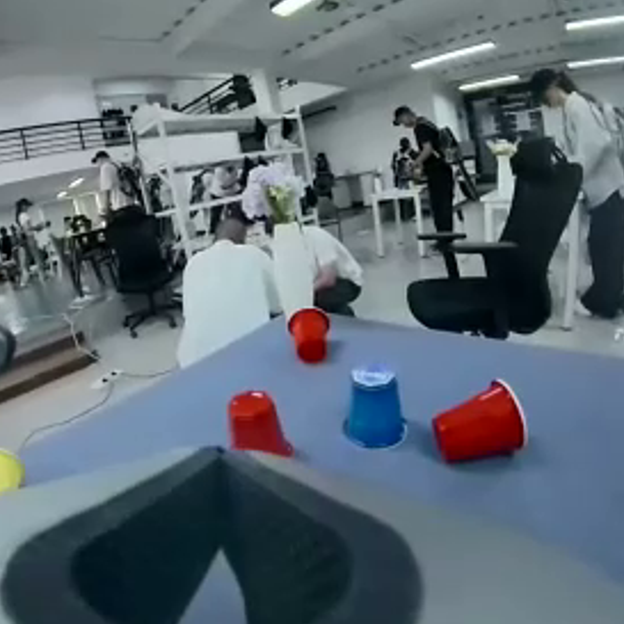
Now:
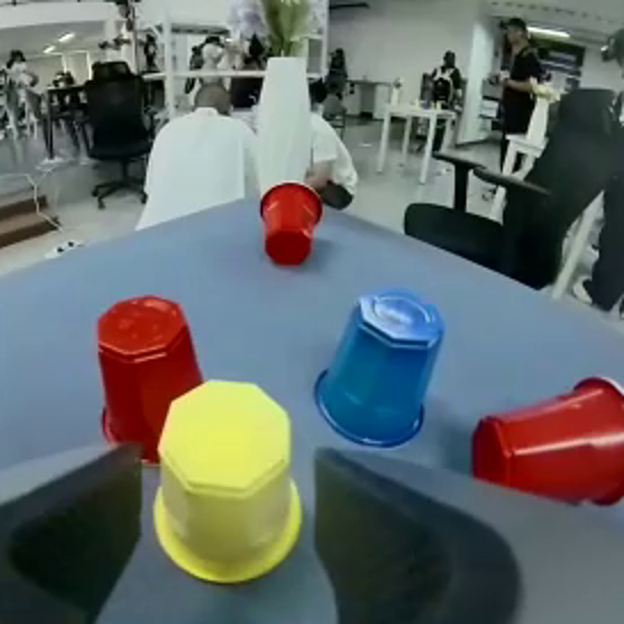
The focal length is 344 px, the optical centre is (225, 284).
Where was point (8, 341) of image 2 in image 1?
[149, 438]
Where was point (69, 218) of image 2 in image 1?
[106, 349]
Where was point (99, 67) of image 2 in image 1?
[116, 211]
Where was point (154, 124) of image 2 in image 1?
[171, 255]
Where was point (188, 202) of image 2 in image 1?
[220, 323]
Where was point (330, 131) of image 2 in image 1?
[327, 236]
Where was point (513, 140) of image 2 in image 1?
[486, 200]
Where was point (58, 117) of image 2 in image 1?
[82, 258]
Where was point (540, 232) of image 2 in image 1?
[524, 276]
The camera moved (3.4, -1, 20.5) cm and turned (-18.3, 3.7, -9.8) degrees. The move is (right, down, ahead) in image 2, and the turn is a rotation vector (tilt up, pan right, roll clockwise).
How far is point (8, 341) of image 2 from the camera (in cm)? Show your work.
Match in image 1: (149, 438)
Lens distortion: too large to triangulate
Estimated depth ≈ 27.3 cm
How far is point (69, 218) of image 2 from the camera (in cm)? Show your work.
Match in image 1: (106, 349)
Lens distortion: too large to triangulate
Estimated depth ≈ 255.9 cm
